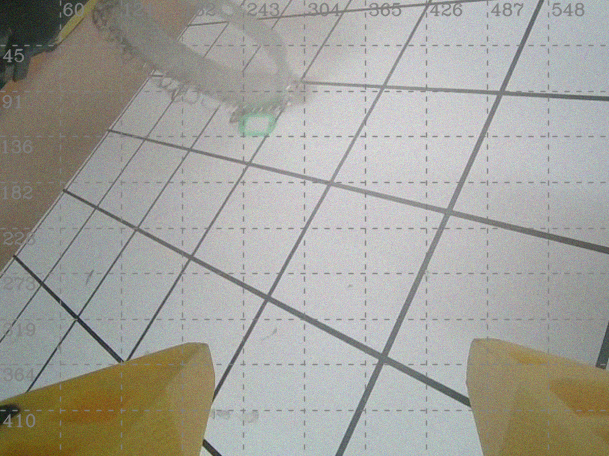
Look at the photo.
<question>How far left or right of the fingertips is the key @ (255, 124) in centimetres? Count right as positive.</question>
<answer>-7.8</answer>
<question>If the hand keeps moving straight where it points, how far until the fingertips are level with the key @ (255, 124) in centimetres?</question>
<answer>33.6</answer>
